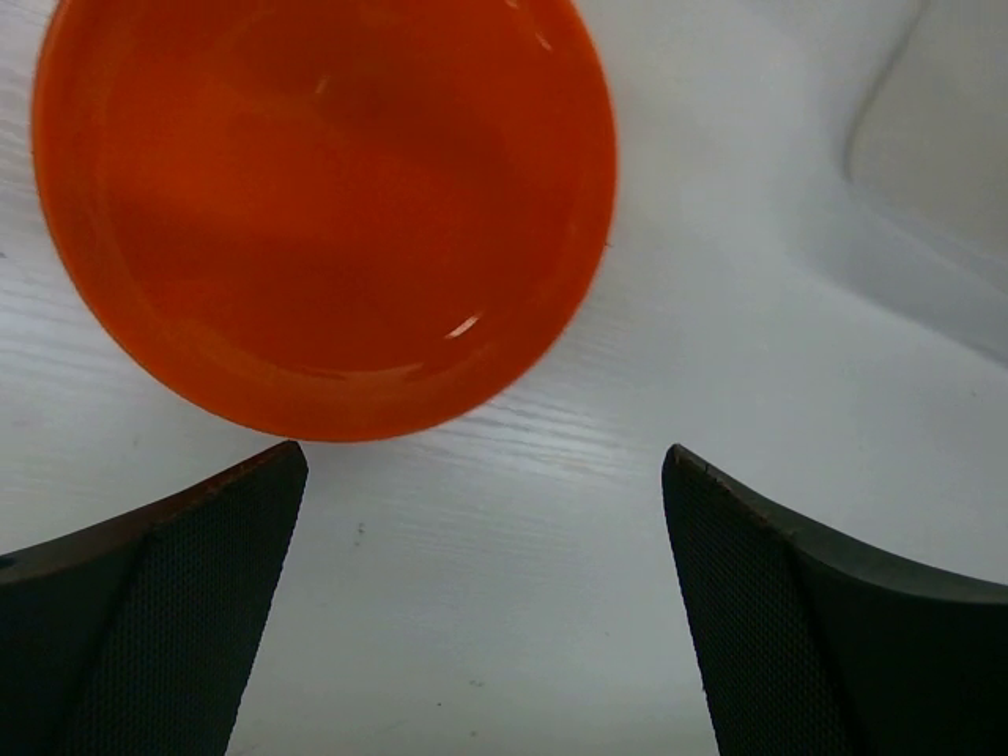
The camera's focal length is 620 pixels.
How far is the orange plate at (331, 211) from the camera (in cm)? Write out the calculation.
True size ≈ 15.1 cm
Edge pixels: (48, 220), (608, 220)
Size in the image = 608 - 48 = 560 px
Distance from the camera = focal length * true size / size in the image = 620 * 15.1 / 560 = 16.7 cm
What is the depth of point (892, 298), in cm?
27.4
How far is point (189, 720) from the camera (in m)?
0.096
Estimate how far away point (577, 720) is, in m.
0.350
